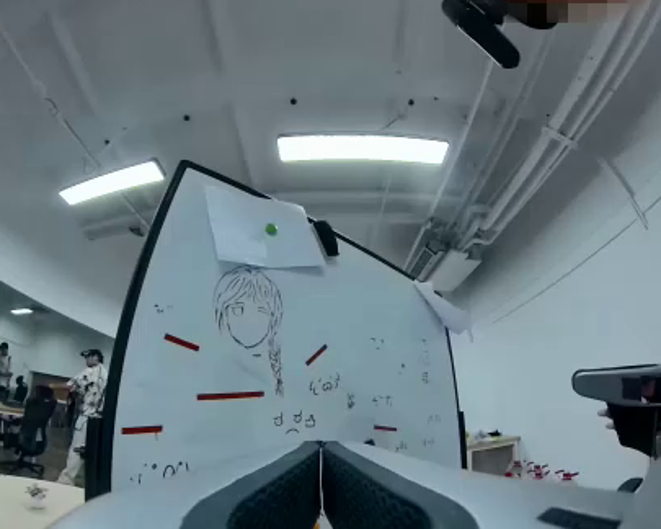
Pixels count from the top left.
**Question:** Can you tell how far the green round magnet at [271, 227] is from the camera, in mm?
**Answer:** around 625 mm

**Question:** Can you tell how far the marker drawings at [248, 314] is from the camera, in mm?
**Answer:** around 478 mm

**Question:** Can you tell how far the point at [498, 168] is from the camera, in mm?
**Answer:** around 2523 mm

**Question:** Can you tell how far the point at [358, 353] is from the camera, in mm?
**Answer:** around 633 mm

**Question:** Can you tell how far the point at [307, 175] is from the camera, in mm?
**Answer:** around 2823 mm

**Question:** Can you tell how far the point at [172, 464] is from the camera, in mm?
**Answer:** around 254 mm

